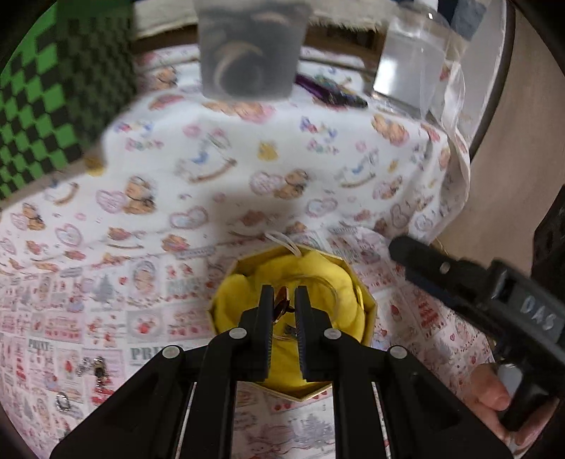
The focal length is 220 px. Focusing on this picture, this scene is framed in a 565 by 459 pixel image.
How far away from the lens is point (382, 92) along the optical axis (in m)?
0.190

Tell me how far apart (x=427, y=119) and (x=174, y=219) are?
30.0 centimetres

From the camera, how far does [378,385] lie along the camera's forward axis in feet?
0.194

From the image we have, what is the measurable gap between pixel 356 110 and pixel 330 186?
75mm

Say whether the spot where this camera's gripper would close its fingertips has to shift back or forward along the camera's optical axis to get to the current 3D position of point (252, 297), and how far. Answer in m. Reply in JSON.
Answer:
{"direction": "forward", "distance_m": 0.041}

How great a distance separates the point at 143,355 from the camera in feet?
0.460

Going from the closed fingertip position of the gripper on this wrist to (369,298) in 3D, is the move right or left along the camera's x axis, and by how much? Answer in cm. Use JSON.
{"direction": "right", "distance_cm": 6.8}

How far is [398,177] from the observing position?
0.717 ft

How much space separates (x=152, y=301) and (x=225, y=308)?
0.284ft

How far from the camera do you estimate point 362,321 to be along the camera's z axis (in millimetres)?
146

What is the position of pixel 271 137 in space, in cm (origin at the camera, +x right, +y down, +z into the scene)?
(-0.7, -6.9, 14.2)

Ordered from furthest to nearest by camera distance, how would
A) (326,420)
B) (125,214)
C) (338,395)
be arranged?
1. (125,214)
2. (326,420)
3. (338,395)

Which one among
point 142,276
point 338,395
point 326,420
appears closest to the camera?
point 338,395

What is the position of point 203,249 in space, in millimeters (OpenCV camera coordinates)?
(-81, 15, 216)

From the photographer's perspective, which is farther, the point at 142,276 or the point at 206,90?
the point at 142,276

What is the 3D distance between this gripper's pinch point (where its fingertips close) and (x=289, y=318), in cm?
4.8

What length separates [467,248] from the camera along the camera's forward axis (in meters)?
0.239

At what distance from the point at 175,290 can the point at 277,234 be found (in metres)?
0.122

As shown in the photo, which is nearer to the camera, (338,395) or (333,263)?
(338,395)

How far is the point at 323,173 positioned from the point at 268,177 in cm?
4.8

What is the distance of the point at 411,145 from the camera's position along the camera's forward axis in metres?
0.176

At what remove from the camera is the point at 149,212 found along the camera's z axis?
0.515 ft

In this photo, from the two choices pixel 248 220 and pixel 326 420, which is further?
pixel 248 220

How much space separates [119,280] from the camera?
179 mm

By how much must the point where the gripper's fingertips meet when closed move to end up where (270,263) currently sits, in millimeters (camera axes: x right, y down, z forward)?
(-9, -11, 56)

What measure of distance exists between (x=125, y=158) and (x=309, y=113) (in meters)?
0.135

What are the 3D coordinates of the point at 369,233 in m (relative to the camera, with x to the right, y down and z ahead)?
(0.116, -0.003, 0.270)
